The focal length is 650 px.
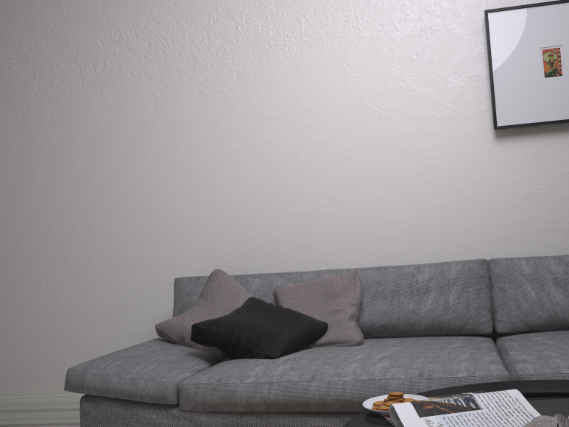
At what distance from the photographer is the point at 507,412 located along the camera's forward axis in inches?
55.6

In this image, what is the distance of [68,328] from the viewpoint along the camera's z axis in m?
3.62

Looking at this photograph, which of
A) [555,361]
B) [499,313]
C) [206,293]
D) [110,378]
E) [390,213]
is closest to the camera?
[555,361]

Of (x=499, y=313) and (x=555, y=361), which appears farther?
(x=499, y=313)

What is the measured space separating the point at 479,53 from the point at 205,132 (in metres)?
1.45

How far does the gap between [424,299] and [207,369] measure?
0.99 metres

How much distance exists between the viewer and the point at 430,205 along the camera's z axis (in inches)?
125

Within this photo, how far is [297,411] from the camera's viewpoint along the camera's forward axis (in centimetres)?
213

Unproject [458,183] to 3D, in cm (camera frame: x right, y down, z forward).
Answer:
(85, -15, 314)

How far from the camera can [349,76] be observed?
328 centimetres

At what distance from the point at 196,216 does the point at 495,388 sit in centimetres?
206

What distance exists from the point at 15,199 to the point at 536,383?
2.99 metres

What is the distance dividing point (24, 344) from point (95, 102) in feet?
4.55

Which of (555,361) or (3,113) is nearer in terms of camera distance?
(555,361)

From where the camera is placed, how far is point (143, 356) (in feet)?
8.21

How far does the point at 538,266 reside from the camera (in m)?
2.74

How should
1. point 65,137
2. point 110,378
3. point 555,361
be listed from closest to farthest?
point 555,361 < point 110,378 < point 65,137

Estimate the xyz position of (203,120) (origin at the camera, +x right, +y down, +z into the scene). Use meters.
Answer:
(-0.42, -0.49, 3.46)

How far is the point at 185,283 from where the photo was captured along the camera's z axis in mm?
3138

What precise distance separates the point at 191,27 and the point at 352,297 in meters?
1.71

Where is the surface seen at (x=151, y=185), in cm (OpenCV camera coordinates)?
(-71, -15, 353)

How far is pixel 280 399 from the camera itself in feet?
6.94
